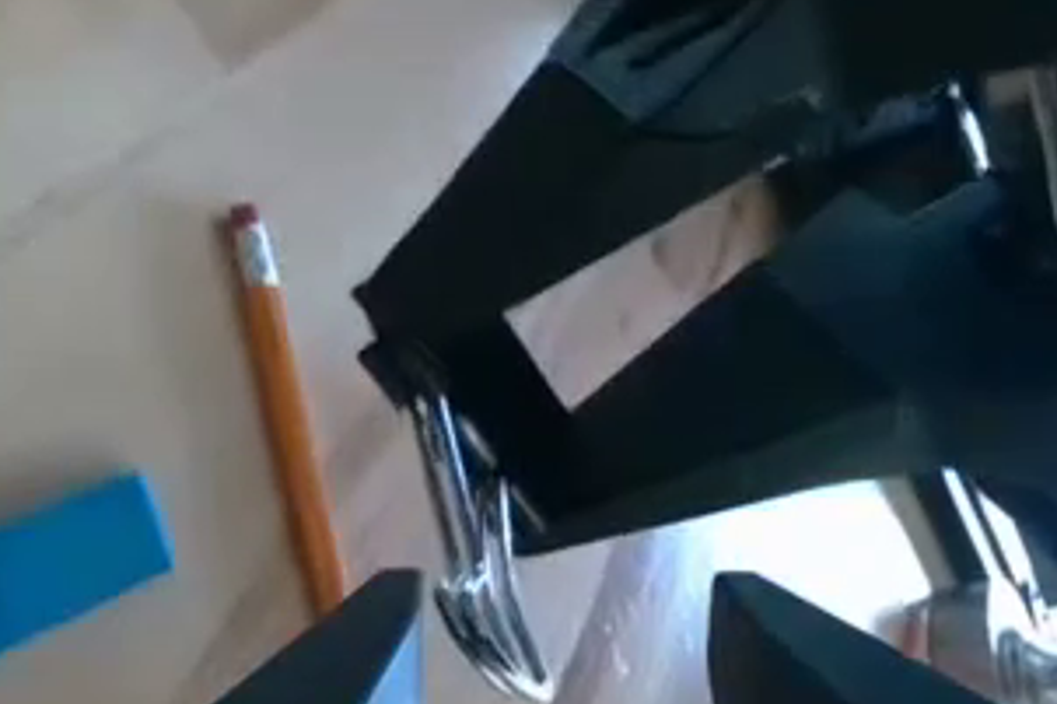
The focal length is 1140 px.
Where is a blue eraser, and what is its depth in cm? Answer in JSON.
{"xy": [22, 576], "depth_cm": 18.2}
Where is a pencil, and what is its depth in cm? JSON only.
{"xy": [250, 232], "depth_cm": 25.2}
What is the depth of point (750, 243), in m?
0.538
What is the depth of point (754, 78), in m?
0.116
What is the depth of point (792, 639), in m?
0.089
